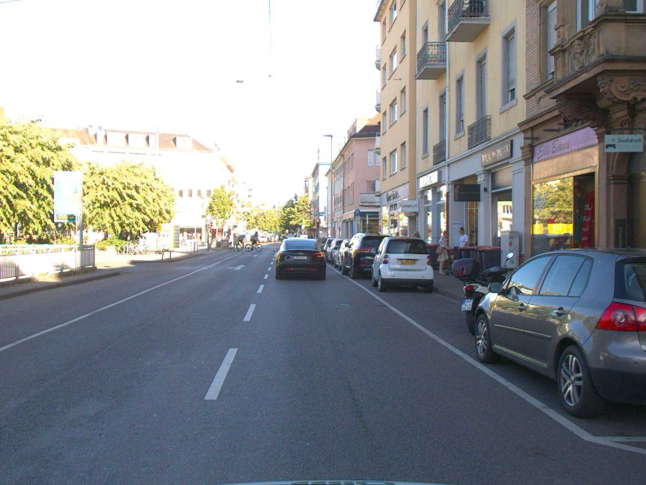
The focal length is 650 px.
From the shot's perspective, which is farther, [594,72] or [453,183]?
[453,183]

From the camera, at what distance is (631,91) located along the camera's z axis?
12274 mm

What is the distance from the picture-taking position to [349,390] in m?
6.53

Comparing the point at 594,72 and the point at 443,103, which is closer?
the point at 594,72

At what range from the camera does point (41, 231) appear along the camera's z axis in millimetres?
37828

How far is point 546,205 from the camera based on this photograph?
61.2ft

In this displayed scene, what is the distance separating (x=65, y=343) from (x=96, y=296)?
799 cm

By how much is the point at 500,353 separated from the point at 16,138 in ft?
112

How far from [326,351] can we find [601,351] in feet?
13.1

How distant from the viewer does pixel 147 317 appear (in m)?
12.2

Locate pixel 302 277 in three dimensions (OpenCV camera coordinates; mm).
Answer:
(-759, 1256, 24393)

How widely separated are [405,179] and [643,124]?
25836 millimetres

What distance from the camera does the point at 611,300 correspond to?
567 centimetres

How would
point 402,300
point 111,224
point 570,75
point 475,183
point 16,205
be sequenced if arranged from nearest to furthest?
point 570,75, point 402,300, point 475,183, point 16,205, point 111,224

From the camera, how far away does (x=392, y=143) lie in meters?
43.3

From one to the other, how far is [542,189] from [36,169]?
94.1ft

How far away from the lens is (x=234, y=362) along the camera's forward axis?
26.2 feet

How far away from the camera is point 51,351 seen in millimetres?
8628

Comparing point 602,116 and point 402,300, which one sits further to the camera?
point 402,300

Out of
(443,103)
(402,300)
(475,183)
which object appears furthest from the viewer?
(443,103)

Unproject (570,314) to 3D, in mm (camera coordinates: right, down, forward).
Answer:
(2318, 640, 6160)

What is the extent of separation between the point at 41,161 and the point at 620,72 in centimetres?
3371

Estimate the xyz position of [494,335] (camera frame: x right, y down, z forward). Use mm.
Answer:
(2166, 1118, 8283)
